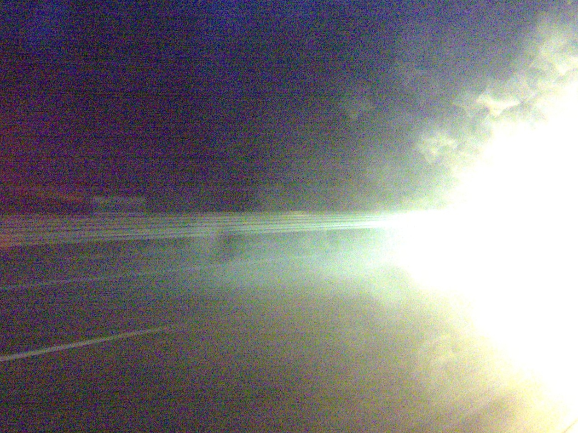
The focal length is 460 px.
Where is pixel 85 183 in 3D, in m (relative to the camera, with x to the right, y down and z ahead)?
(-8.57, -1.36, 18.81)

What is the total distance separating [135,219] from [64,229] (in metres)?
1.93

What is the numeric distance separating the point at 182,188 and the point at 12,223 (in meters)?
11.6

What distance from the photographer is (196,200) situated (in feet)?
69.6

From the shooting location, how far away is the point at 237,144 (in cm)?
3325

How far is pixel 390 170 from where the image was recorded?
36.8 metres

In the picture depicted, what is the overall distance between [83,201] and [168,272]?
1084cm

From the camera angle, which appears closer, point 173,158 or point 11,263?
point 11,263

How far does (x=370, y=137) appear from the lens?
124ft

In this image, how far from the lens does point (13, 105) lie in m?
20.7

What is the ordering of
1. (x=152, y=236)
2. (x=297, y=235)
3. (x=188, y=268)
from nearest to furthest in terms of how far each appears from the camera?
(x=188, y=268) → (x=152, y=236) → (x=297, y=235)

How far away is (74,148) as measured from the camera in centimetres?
3026

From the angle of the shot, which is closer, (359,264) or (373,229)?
(359,264)

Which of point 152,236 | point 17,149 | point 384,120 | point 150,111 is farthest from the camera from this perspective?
point 384,120

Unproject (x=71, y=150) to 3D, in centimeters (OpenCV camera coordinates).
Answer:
(-1481, -429, 3016)

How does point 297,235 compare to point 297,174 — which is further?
point 297,174

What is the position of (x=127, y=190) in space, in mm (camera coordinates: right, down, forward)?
(-7031, -1114, 19570)

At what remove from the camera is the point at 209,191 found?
22.4 m

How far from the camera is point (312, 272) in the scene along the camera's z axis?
9.55 meters

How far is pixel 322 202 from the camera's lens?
26.0 metres

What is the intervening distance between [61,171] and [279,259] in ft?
42.6

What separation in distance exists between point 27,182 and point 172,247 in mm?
8176

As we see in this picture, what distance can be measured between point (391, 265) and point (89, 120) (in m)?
19.9
